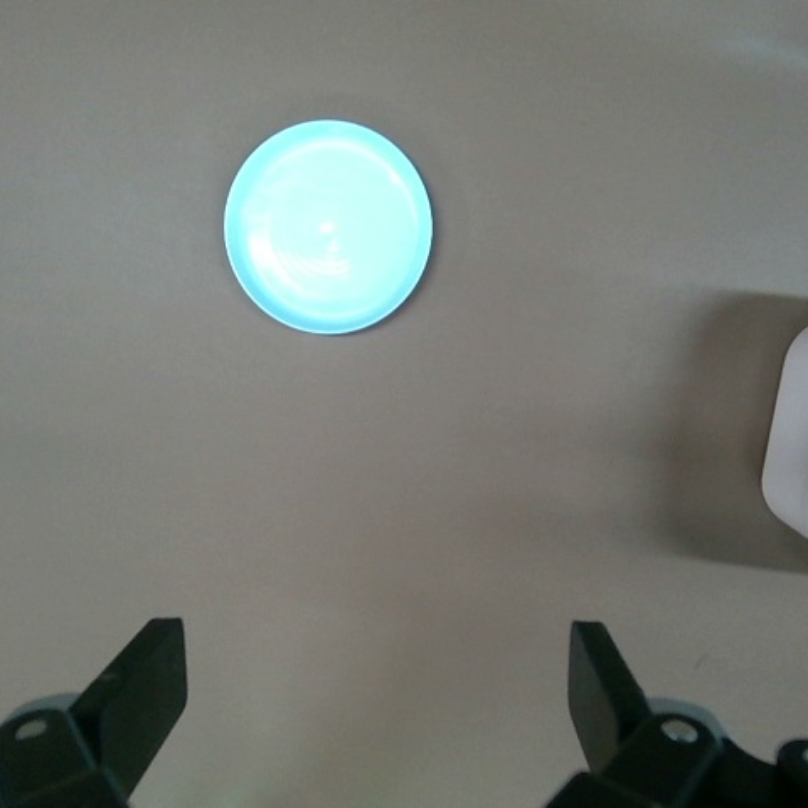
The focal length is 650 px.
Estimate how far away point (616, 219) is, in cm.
58.8
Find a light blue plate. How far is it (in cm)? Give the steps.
Location: (329, 209)
Edge pixels: (328, 122), (328, 334)
Size in the image = 334 - 122 = 212 px
Real size ≈ 18.5 cm
Distance from the camera = focal length · real size / size in the image = 650 · 18.5 / 212 = 56.7 cm
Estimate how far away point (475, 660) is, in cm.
64.3
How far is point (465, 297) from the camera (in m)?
0.600
